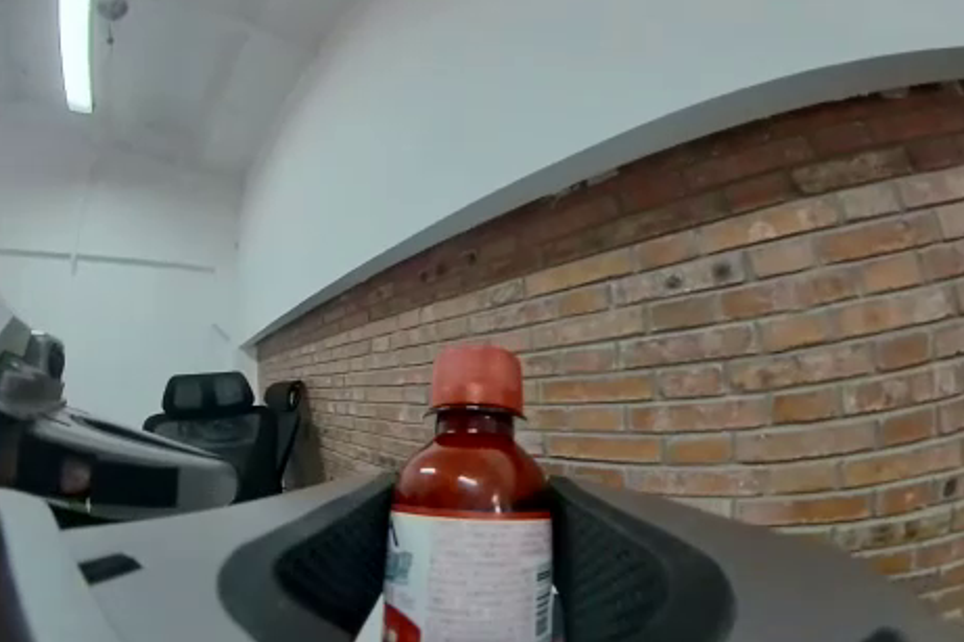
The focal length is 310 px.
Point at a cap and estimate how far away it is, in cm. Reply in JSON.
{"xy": [469, 375], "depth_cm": 9.4}
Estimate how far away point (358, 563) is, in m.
0.067
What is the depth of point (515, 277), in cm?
71.7
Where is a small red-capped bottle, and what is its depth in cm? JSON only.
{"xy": [482, 592], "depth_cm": 6.4}
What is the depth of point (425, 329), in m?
0.921
